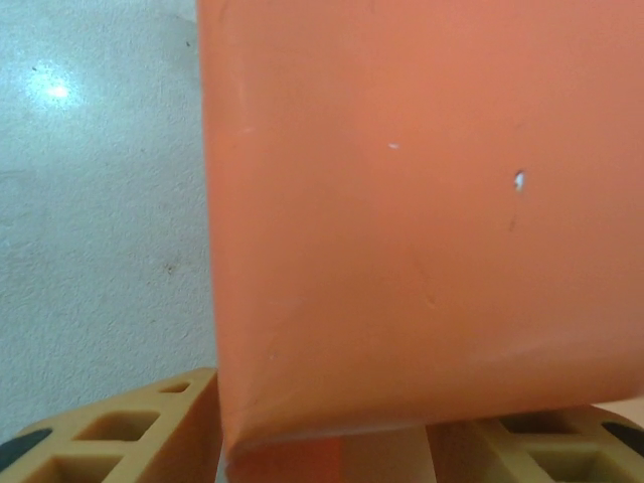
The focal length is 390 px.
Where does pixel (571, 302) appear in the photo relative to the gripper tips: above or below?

In the photo, pixel (571, 302) is above the gripper tips.

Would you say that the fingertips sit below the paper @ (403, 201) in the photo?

Yes.

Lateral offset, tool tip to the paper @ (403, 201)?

0.01 m right, roughly.

